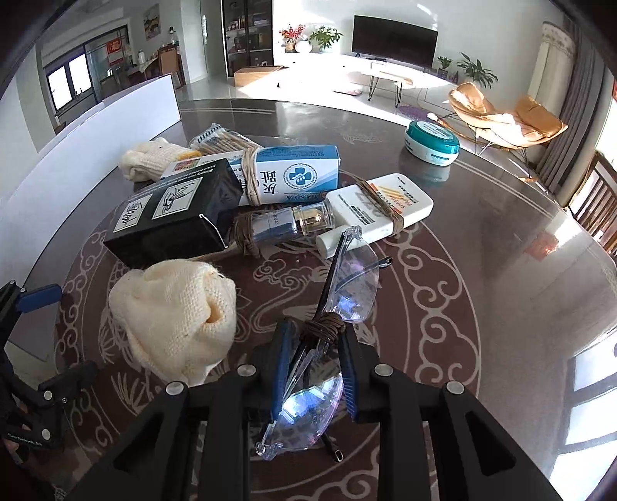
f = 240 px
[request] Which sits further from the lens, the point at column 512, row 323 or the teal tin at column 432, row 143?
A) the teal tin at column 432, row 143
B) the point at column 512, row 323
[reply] A
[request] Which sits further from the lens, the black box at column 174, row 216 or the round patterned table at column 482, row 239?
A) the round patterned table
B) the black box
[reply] A
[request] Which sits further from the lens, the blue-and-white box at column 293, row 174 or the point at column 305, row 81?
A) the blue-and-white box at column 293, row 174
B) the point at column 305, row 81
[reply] B
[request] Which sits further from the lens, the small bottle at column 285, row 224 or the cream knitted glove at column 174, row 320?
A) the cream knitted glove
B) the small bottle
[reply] B
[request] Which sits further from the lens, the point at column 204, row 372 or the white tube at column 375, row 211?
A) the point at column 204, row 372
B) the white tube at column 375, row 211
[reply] B
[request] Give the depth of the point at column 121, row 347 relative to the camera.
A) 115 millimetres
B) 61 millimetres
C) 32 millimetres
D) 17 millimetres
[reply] A
